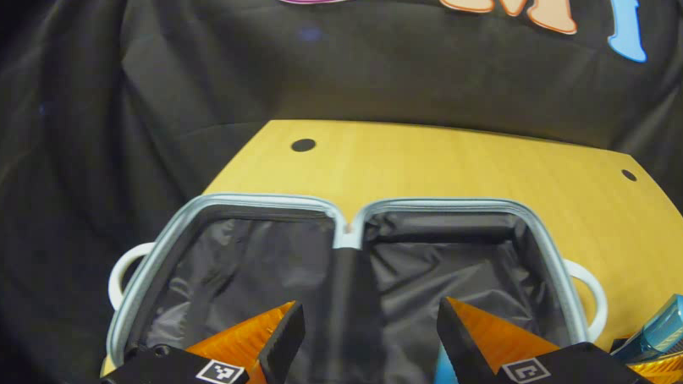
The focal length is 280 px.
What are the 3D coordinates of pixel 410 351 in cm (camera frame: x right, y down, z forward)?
(6.4, 17.8, 21.7)

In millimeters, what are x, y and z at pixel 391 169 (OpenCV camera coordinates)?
(91, -47, 488)

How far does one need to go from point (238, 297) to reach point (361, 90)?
0.537 meters

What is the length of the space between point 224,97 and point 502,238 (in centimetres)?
73.2

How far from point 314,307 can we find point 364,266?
0.226 feet

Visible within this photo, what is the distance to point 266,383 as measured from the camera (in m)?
0.072

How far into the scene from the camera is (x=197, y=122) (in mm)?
689

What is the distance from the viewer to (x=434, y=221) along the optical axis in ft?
0.995

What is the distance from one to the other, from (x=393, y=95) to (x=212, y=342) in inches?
24.25

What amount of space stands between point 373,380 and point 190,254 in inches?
10.31

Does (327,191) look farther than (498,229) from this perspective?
Yes

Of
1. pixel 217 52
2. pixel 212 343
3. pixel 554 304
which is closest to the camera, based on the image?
pixel 212 343

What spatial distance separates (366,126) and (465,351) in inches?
24.17

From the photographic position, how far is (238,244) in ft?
1.030

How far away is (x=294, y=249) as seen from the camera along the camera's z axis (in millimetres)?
302

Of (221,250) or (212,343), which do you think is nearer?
(212,343)

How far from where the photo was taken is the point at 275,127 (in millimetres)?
673

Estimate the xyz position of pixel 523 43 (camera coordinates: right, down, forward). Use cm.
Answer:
(37.9, -37.0, 39.9)

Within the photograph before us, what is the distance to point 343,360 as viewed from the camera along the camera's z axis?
16.8 cm

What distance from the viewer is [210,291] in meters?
0.255

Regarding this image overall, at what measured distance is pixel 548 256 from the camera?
0.742 ft

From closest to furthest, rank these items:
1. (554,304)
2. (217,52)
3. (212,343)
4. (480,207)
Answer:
(212,343), (554,304), (480,207), (217,52)
